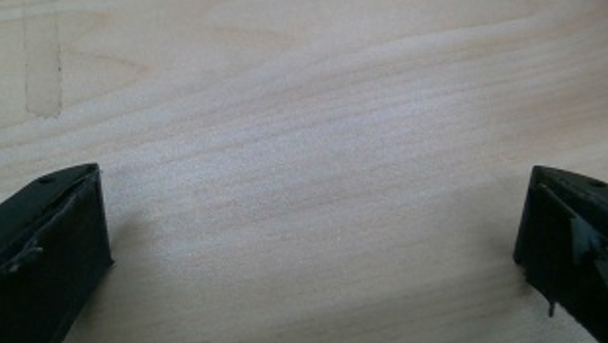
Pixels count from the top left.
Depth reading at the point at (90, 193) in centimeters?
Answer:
~8 centimeters
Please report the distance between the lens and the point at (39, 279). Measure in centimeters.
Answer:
~6 centimeters
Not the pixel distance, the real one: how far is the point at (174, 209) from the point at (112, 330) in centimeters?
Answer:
~3 centimeters
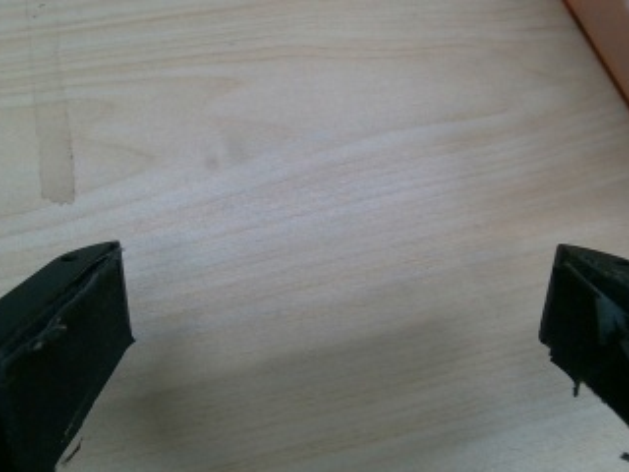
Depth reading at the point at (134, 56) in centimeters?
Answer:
~14 centimeters
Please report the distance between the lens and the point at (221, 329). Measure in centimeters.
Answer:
~11 centimeters
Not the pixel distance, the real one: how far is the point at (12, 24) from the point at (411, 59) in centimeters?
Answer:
~13 centimeters
